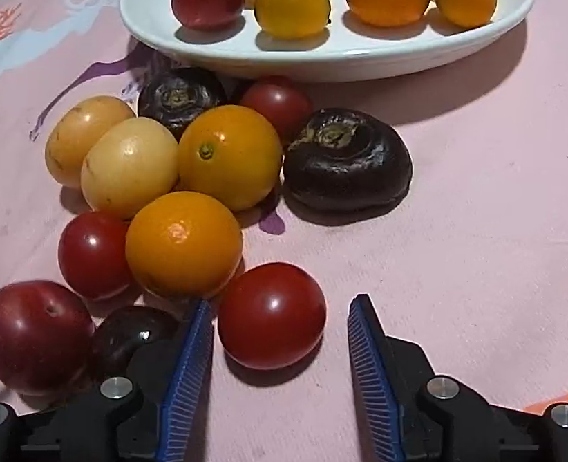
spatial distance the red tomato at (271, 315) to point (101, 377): 5.3 centimeters
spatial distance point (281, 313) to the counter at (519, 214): 9.4 centimeters
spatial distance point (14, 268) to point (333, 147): 14.4 centimeters
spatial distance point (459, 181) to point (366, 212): 3.9 centimeters
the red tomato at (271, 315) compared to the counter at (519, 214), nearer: the red tomato
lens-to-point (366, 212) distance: 15.0 centimeters
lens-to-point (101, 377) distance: 10.9 centimeters
